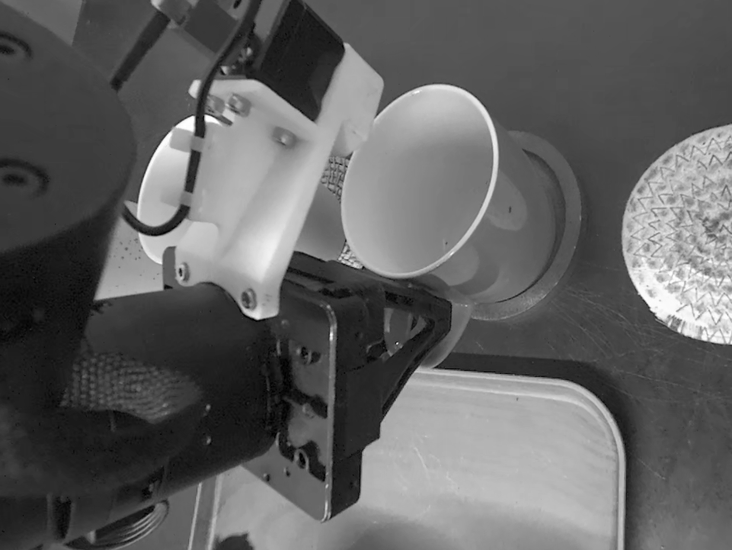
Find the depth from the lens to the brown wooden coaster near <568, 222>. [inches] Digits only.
10.5
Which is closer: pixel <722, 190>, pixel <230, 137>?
pixel <230, 137>
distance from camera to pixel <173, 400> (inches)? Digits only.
5.2
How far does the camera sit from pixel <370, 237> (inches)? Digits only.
10.0
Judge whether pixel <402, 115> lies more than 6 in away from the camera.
yep
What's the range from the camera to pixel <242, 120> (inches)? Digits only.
6.7
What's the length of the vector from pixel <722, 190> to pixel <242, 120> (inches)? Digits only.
8.5
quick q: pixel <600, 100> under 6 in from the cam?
nope
